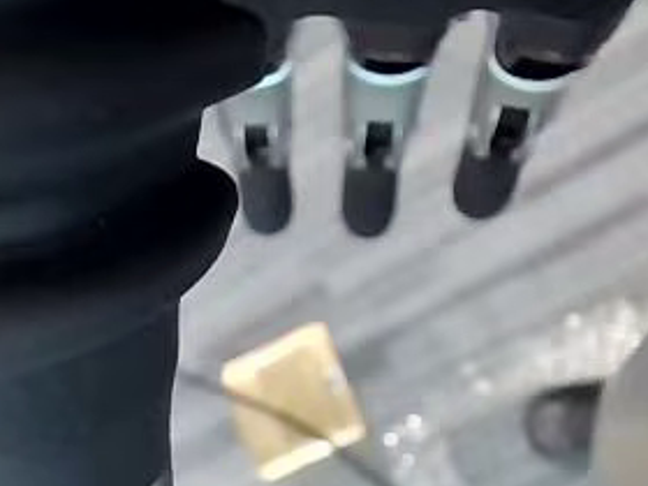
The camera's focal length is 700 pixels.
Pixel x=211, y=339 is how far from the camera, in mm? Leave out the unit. 718
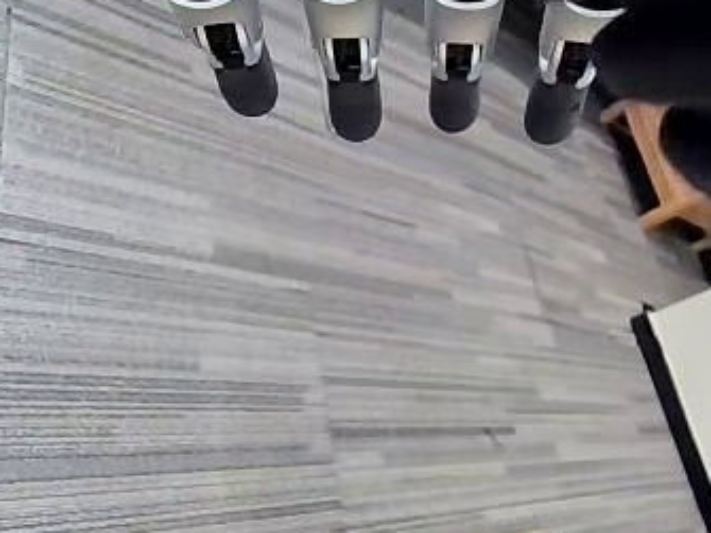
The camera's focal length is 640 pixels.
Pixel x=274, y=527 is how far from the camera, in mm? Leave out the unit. 777
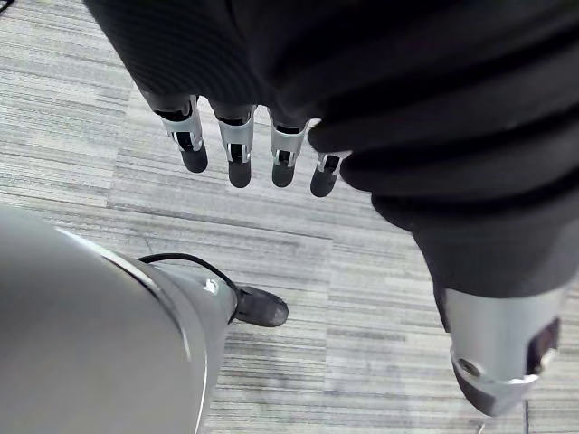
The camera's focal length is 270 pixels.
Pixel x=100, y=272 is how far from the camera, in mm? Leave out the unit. 111
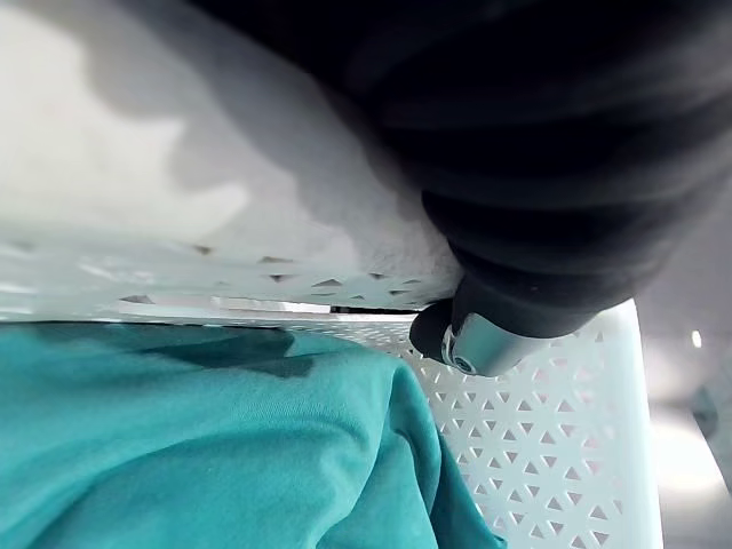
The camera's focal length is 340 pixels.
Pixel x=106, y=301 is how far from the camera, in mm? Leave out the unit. 79
